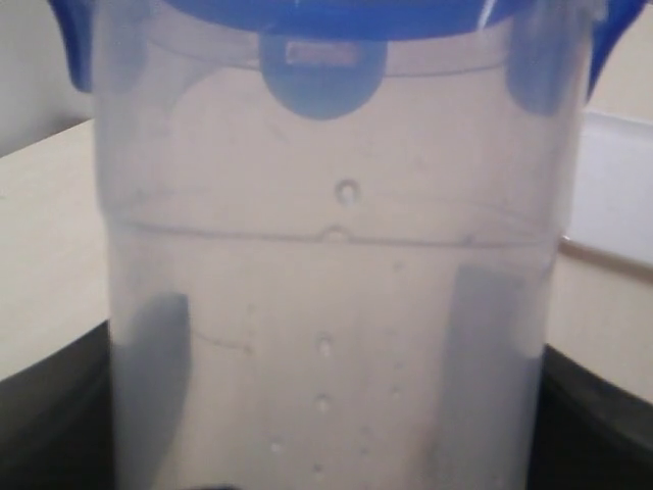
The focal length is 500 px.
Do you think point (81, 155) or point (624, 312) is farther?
point (81, 155)

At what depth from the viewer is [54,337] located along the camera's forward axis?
223 mm

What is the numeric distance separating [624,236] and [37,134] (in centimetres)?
39.6

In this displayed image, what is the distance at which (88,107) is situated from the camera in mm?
400

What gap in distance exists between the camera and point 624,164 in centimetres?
35.3

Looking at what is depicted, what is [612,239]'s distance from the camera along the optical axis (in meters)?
0.287

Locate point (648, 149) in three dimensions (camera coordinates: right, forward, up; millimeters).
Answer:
(238, 373, 53)

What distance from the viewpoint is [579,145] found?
0.366 metres

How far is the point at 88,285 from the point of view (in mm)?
250

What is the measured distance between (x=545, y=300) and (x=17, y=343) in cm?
24.3

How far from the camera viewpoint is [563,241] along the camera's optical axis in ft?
0.935

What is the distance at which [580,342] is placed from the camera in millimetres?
228

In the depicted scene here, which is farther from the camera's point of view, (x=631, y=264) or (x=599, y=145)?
(x=599, y=145)

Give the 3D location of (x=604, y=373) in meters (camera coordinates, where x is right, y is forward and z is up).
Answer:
(0.119, 0.215, -0.064)

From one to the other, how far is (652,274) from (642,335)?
1.91 inches

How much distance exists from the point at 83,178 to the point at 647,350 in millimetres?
327
